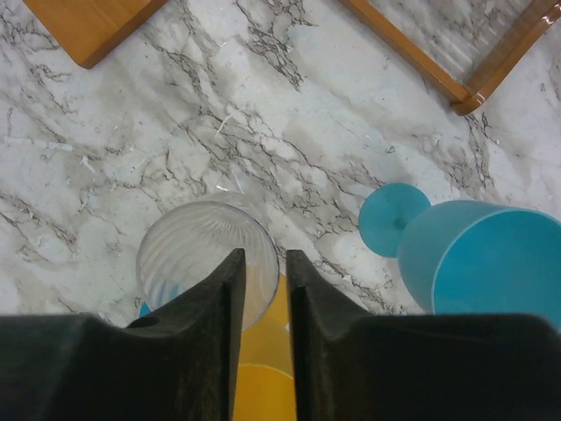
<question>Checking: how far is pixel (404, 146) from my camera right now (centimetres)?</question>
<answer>About 32.6 centimetres.</answer>
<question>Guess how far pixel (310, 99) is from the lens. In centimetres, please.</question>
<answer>About 31.6 centimetres.</answer>
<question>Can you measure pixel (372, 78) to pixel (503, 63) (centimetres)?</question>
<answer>About 10.5 centimetres.</answer>
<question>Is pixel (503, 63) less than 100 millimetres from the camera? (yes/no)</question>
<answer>No.</answer>
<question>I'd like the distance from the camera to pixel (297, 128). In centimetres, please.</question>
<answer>About 32.1 centimetres.</answer>
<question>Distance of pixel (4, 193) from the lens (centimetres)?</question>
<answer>About 32.4 centimetres.</answer>
